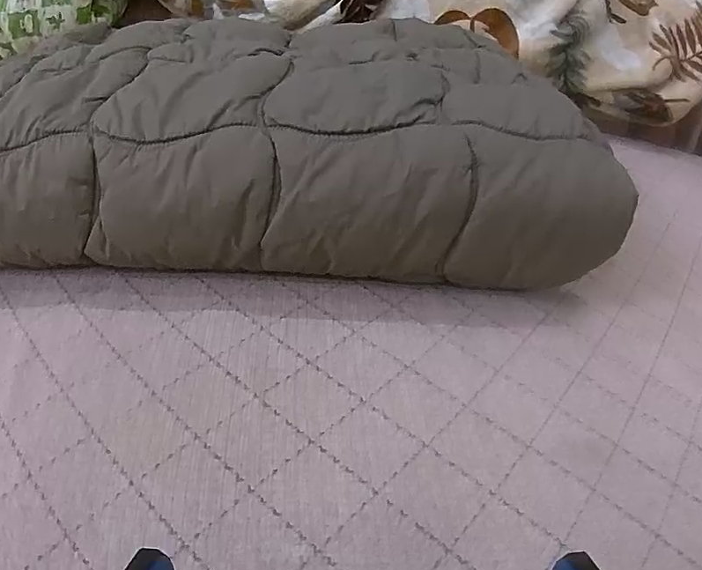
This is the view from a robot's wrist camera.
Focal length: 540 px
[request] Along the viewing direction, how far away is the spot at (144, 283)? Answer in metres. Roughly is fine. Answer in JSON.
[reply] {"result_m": 0.31}
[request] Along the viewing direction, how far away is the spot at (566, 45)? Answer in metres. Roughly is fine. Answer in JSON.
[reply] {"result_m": 0.60}
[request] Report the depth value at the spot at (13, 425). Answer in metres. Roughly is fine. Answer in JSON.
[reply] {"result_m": 0.21}
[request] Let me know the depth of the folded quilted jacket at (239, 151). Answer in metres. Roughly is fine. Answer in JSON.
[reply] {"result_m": 0.27}
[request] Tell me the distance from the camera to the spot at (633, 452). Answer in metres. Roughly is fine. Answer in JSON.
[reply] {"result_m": 0.23}
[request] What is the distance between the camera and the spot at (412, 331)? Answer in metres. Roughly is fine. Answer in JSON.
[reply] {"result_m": 0.29}
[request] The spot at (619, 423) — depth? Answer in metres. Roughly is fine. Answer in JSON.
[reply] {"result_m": 0.24}
